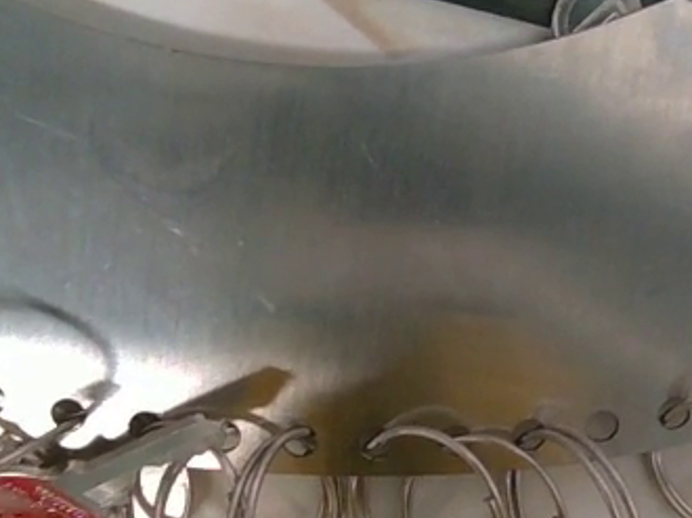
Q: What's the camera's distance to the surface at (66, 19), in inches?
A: 4.0in
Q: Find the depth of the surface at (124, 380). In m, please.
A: 0.109m
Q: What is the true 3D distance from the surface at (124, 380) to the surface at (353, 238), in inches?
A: 1.4in
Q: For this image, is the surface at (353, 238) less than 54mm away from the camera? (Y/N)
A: N
